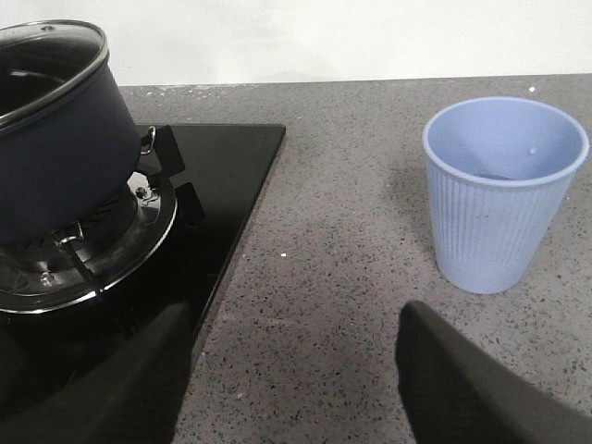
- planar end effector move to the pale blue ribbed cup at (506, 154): right by 0.132 meters, up by 0.004 meters
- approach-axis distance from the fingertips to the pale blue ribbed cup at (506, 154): 0.180 meters
